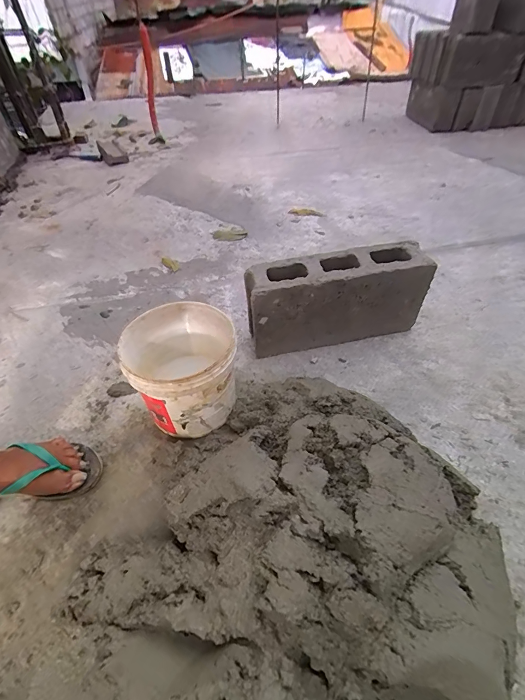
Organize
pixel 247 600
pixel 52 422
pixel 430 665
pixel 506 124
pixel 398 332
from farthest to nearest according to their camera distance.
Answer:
pixel 506 124 → pixel 398 332 → pixel 52 422 → pixel 247 600 → pixel 430 665

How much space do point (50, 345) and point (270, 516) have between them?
0.729 m

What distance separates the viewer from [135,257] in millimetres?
1201

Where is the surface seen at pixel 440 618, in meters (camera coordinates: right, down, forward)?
(0.189, 0.285, 0.393)

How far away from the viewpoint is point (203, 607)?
0.475m

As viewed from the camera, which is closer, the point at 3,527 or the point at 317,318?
the point at 3,527

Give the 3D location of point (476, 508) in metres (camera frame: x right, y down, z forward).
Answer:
(0.344, 0.256, 0.596)

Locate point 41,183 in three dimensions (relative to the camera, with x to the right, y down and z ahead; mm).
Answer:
(-1008, -759, 1689)

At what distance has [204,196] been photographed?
1581mm

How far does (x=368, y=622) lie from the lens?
0.409 meters

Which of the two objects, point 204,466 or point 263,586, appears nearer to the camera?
point 263,586

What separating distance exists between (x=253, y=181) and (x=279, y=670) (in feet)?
5.354

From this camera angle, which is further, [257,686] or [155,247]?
[155,247]

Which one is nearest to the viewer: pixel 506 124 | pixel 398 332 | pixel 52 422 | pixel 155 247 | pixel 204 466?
pixel 204 466

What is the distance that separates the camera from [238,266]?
3.795 ft

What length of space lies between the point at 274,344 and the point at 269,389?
0.114 meters

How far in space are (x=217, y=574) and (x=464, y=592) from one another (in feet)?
1.001

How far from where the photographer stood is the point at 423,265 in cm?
75.6

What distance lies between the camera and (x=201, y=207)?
150.1 cm

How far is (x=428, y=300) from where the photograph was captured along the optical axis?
99.5cm

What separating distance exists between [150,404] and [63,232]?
40.38 inches

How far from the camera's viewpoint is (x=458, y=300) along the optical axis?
976mm

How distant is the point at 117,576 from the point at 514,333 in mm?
946
